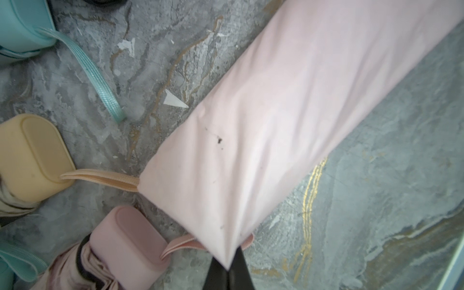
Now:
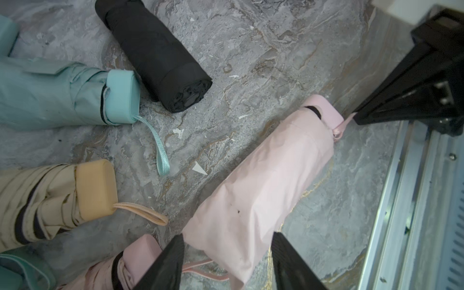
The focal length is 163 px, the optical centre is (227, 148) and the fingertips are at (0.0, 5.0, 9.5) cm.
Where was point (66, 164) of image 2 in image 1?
out of view
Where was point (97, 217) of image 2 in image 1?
[46, 195]
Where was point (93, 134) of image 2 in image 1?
[14, 82]
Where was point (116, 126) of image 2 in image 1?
[36, 61]
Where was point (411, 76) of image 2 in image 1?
out of view
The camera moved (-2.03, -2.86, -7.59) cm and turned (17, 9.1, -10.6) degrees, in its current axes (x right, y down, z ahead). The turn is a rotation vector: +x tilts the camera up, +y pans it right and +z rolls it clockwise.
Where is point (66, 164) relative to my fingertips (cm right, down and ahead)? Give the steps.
Same point in image 1: out of view, so can't triangulate
Depth by eye ≈ 15.9 cm
Right of the camera ≈ -15.8 cm
Down from the camera ≈ 1.4 cm
From the fingertips = (right, down, depth) − fingertips = (-15.8, 1.4, 15.9) − (0.0, 5.0, 9.5) = (-15.8, -3.6, 6.4) cm
Between the fingers? no
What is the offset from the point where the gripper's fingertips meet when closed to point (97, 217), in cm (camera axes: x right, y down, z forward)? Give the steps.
Same point in image 1: (46, 195)
Lens distortion: small
Without the rotation = (46, 195) rotated by (-17, -9.1, 10.6) degrees = (-71, 221)
Disparity in x = -71 − 97 = -168 px
Pixels from centre = -71 − 227 = -298 px
Depth = (focal length × move right − pixels from centre × move ahead) ÷ disparity = (163 × (-2.03) − (-298) × (-7.59)) ÷ (-168) = (-330.89 − 2261.82) ÷ (-168) = -2592.71 ÷ (-168) = 15.4 cm
Right of the camera ≈ -12.4 cm
Down from the camera ≈ 6.1 cm
From the fingertips = (right, down, depth) − fingertips = (-12.4, 6.1, 15.4) − (0.0, 5.0, 9.5) = (-12.4, 1.1, 5.9) cm
Between the fingers? no
